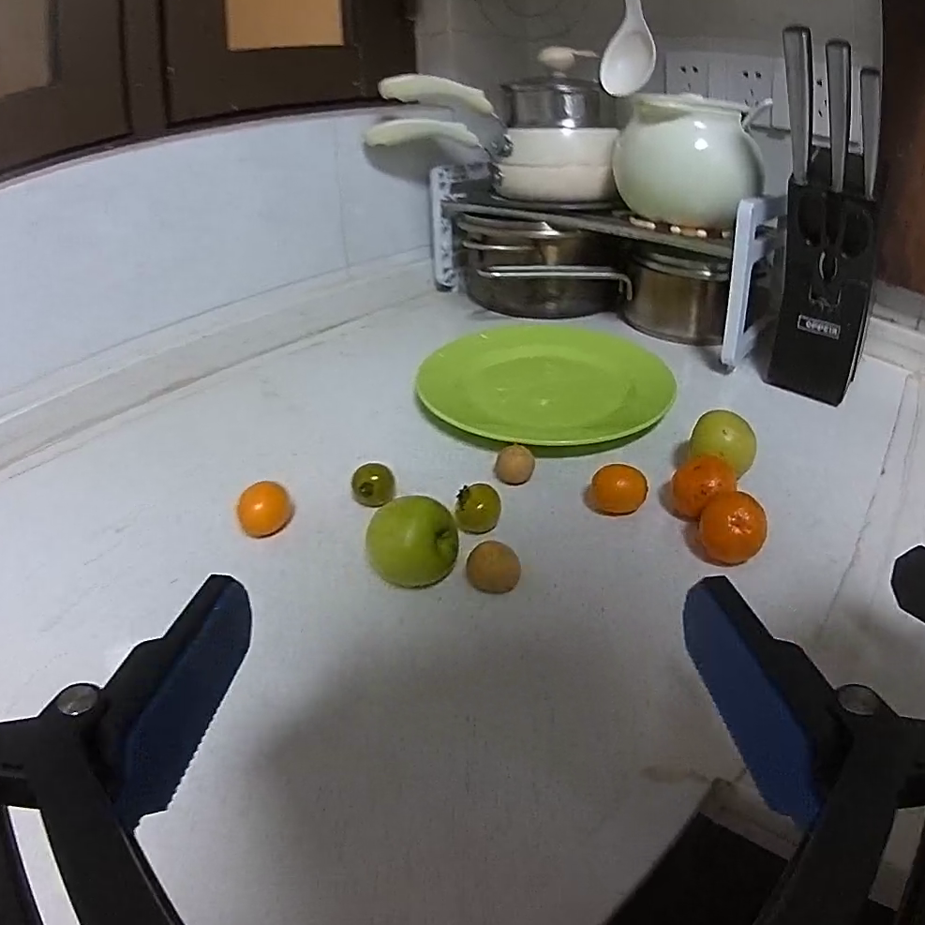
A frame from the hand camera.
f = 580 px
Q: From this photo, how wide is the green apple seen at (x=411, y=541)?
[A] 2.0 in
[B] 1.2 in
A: A
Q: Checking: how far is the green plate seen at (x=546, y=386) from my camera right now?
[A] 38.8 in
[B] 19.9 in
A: B
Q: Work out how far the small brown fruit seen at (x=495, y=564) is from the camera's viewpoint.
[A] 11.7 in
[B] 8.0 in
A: A
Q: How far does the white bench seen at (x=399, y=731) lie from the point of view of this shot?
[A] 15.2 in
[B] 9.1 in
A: B
